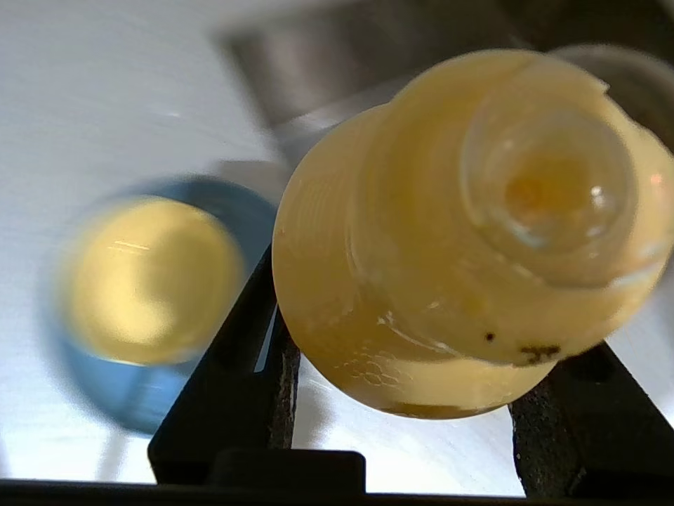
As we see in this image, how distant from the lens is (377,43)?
18.68 inches

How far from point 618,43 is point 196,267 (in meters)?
0.537

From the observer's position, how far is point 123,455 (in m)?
0.338

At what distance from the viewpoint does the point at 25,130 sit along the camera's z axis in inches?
15.88

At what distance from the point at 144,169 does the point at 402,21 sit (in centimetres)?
30.5

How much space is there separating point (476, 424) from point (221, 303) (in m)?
0.225

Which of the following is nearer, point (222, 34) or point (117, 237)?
point (117, 237)

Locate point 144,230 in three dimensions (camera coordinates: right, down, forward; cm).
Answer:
(-14.5, -1.7, 35.1)

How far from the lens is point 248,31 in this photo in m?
0.454

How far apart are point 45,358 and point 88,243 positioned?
10.1 centimetres

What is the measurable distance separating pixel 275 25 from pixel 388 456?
0.414m

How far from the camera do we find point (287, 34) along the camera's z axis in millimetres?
463

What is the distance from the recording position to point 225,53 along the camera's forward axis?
0.443 metres

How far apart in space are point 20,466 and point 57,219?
0.187 m

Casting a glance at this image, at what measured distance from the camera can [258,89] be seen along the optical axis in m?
0.437

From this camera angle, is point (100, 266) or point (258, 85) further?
point (258, 85)

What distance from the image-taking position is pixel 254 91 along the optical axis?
0.436 m

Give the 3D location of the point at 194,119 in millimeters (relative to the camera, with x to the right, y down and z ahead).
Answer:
(-128, -121, 421)

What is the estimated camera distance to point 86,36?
43.4 cm

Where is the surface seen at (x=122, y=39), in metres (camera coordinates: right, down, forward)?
(-0.201, -0.201, 0.437)
